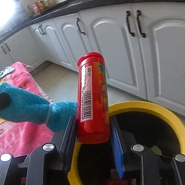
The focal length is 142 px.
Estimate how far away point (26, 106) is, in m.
0.17
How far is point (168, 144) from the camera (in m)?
0.30
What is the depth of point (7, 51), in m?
1.60
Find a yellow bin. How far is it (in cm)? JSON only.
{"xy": [175, 118], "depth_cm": 27.4}
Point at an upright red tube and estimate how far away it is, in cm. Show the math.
Pixel: (93, 98)
Edge pixels: (77, 98), (107, 98)
Size in the image = 107 - 77 = 30 px
Physical size ≈ 2.7 cm
Distance = focal length × physical size / size in the image = 142 × 2.7 / 30 = 12.8 cm
